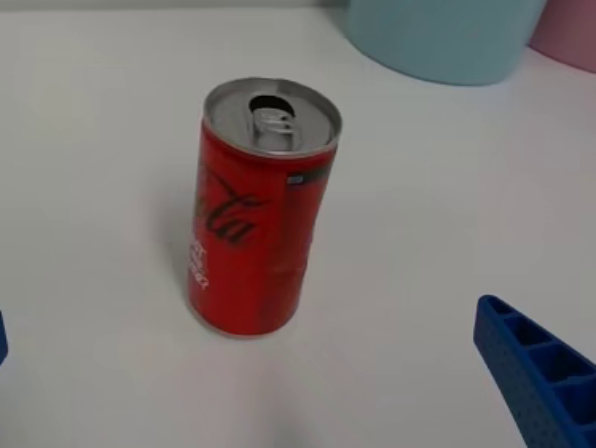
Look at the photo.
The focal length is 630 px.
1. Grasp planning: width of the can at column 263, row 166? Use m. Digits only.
0.047
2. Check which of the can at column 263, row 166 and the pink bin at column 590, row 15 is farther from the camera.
pink bin
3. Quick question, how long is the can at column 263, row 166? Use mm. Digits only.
107
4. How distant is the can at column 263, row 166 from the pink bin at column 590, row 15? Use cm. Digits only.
42.5
